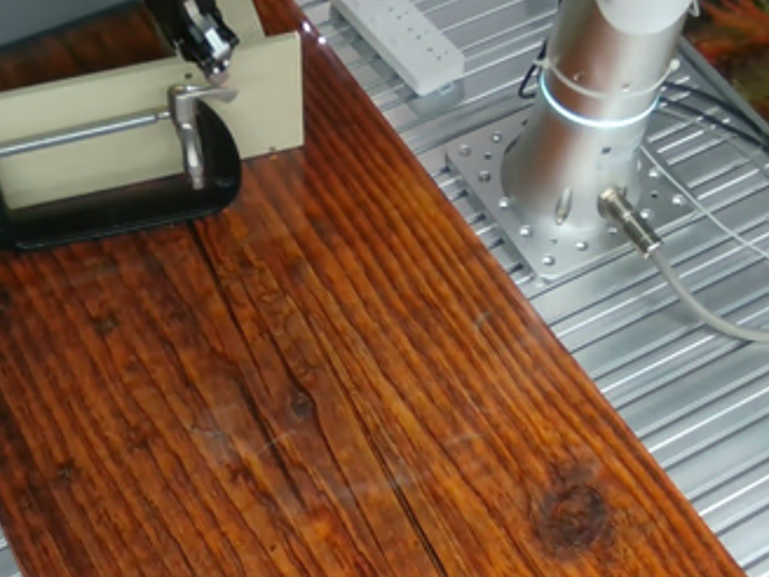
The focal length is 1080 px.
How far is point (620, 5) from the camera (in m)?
0.971
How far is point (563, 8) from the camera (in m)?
1.046
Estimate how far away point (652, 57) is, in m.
1.032
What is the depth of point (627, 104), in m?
1.082
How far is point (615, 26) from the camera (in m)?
0.996
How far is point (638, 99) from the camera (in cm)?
108.4
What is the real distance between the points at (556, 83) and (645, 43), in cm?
11.0
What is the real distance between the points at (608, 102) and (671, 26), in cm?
9.9
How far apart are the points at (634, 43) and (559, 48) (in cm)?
8.4
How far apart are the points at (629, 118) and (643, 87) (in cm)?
4.2
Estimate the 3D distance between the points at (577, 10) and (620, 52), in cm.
5.6
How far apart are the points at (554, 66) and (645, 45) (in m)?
0.104
